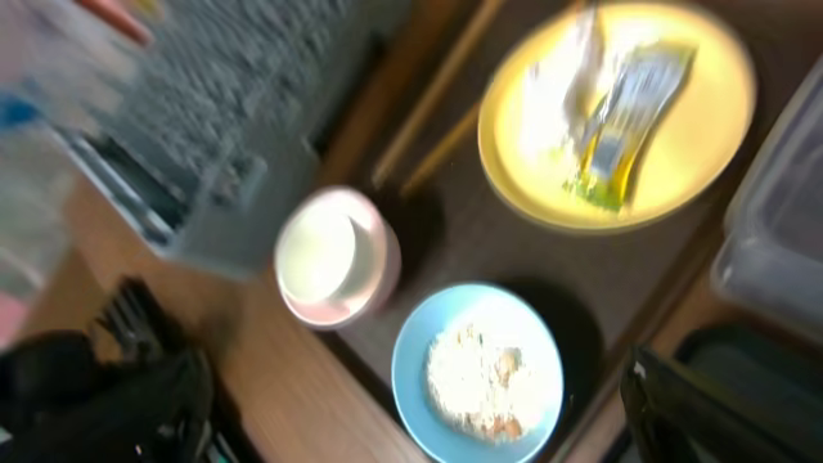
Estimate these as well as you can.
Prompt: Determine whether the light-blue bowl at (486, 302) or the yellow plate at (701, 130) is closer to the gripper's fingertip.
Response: The light-blue bowl.

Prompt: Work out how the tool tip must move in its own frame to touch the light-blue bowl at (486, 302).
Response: 57 mm right / 107 mm down / 188 mm forward.

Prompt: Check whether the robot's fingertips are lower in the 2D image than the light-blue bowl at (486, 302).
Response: Yes.

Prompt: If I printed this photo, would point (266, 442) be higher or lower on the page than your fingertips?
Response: Lower.

